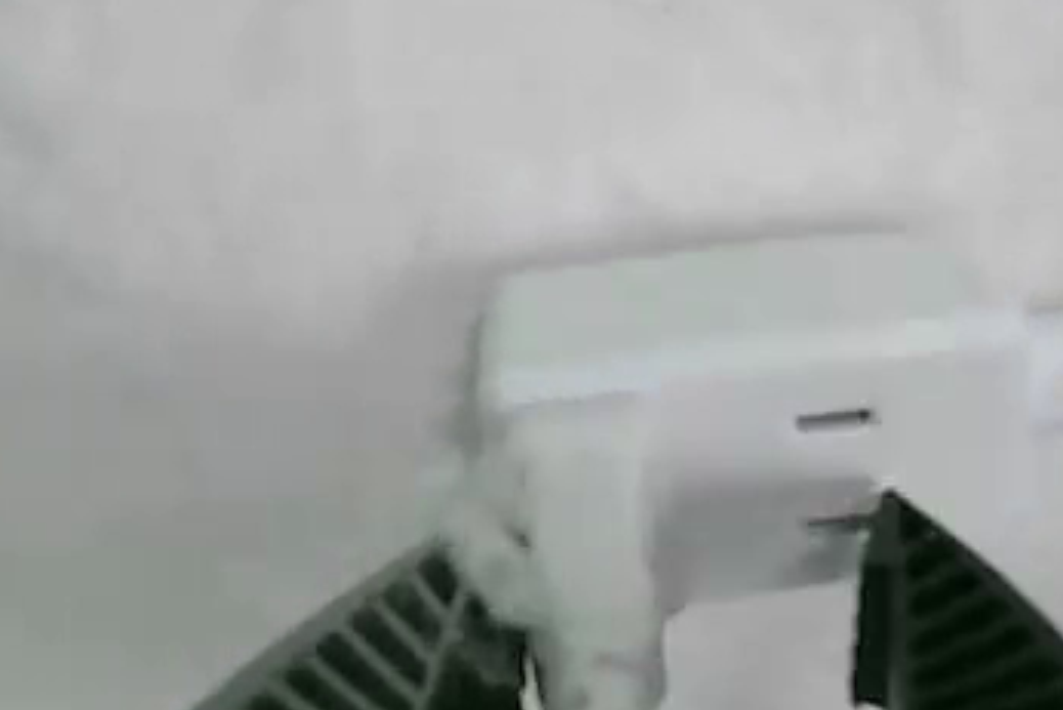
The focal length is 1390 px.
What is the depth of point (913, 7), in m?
0.125
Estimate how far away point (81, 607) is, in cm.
15.1
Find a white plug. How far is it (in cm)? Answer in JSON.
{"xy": [705, 416], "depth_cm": 12.2}
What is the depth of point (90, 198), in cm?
13.1
